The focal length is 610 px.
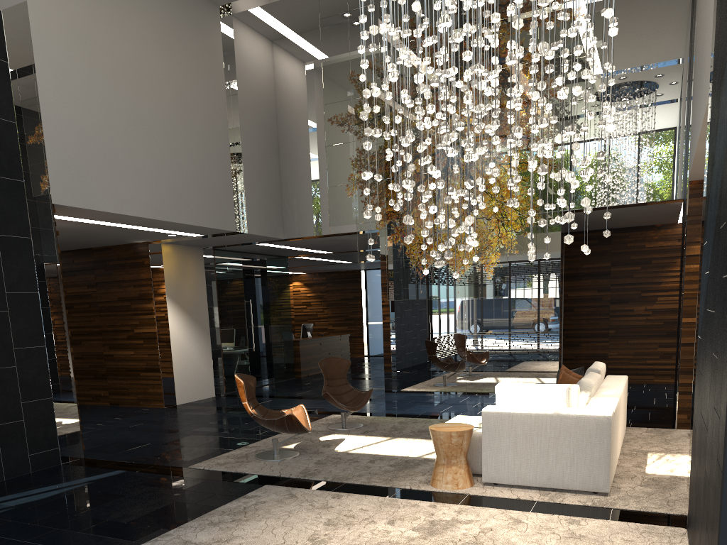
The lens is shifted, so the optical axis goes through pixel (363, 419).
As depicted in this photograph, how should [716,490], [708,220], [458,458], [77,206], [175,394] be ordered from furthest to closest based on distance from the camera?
[175,394]
[77,206]
[458,458]
[708,220]
[716,490]

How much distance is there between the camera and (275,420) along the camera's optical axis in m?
6.31

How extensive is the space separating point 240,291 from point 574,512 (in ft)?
31.0

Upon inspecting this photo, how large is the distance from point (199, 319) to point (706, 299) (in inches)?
373

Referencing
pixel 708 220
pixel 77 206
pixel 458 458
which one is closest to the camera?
pixel 708 220

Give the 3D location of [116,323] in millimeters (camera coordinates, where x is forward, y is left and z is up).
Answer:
(10743, 4329, 1678)

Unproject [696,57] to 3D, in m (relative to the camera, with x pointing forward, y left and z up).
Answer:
(5.96, -3.25, 3.52)

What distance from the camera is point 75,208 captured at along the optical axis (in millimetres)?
6926

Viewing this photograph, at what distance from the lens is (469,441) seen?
5239 millimetres

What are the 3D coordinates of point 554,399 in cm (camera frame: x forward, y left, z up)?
(512, -159, 17)

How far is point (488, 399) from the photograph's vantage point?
956 cm

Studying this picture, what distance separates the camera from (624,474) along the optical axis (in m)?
5.47

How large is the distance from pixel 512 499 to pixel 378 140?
5.96 metres

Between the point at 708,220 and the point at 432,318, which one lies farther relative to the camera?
the point at 432,318

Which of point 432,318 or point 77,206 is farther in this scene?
point 432,318

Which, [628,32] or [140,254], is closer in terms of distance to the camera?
[628,32]

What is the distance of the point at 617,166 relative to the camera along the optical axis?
8224mm

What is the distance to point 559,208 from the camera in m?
8.62

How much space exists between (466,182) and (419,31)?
675 mm

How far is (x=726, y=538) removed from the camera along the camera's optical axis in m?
1.62

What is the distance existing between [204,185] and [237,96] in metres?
1.71

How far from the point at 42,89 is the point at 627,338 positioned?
971 cm

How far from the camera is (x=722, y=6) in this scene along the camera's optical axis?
3.16 metres
